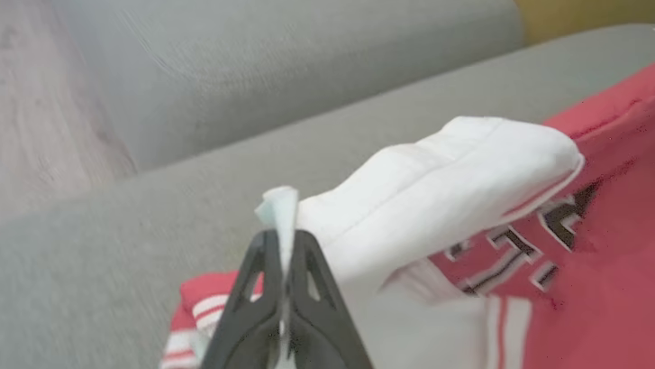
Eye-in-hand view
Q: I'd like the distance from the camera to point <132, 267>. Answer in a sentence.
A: The depth of point <132, 267> is 22.3 cm.
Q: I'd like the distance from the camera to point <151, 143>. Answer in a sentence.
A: The depth of point <151, 143> is 49.8 cm.
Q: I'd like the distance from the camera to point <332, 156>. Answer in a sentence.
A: The depth of point <332, 156> is 31.4 cm.
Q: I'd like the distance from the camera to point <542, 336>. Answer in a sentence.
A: The depth of point <542, 336> is 20.3 cm.
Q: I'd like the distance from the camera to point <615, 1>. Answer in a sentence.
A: The depth of point <615, 1> is 68.7 cm.
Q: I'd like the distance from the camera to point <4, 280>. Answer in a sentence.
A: The depth of point <4, 280> is 21.4 cm.
